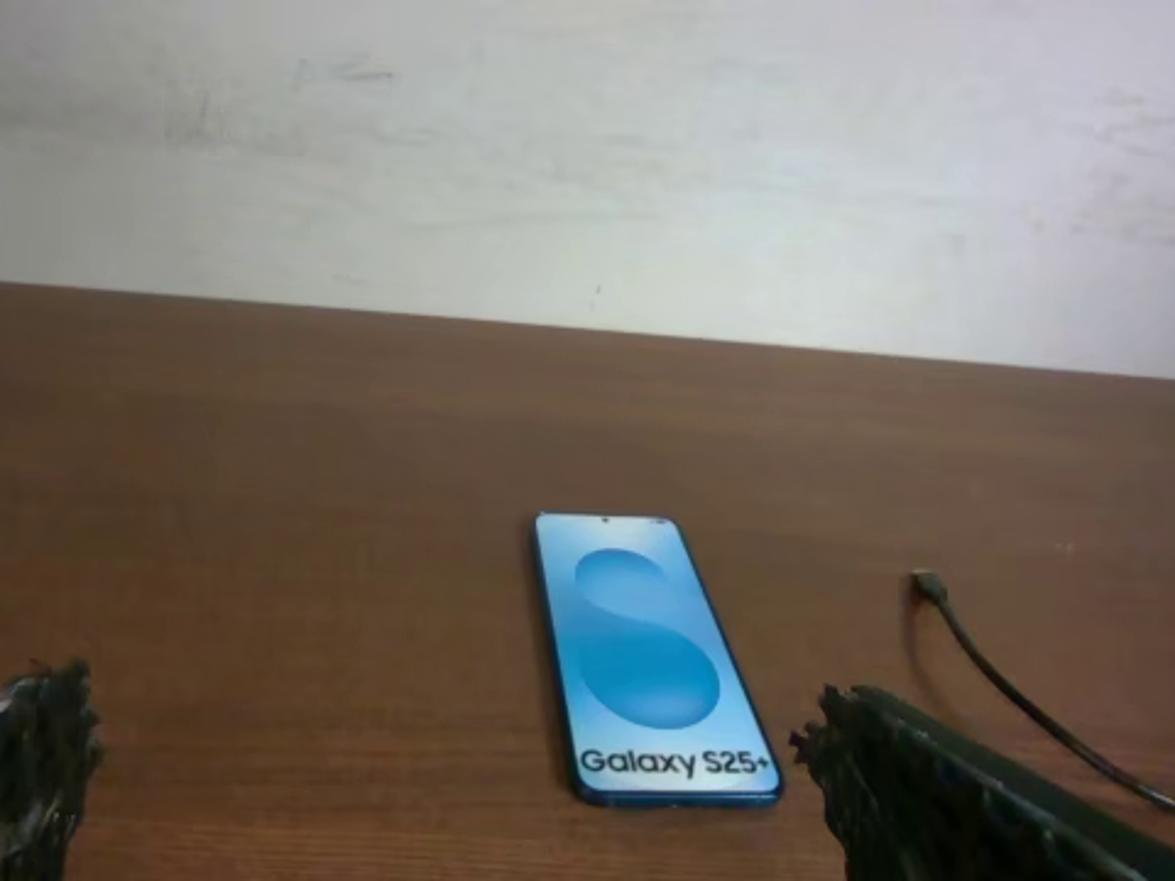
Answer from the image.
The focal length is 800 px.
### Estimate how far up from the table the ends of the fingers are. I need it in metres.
I'd estimate 0.166 m.

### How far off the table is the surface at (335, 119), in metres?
Its height is 0.138 m.

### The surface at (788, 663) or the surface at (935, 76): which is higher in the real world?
The surface at (935, 76) is higher.

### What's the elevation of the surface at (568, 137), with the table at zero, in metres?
Its height is 0.142 m.

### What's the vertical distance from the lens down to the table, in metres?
The camera is at 0.244 m.

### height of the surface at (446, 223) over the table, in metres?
Its height is 0.073 m.

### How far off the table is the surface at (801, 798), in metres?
It's 0.000 m up.

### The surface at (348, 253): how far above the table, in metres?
It's 0.043 m up.

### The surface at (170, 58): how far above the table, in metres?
It's 0.166 m up.

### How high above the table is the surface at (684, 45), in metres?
It's 0.209 m up.

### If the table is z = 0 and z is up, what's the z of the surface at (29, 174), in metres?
It's 0.080 m up.

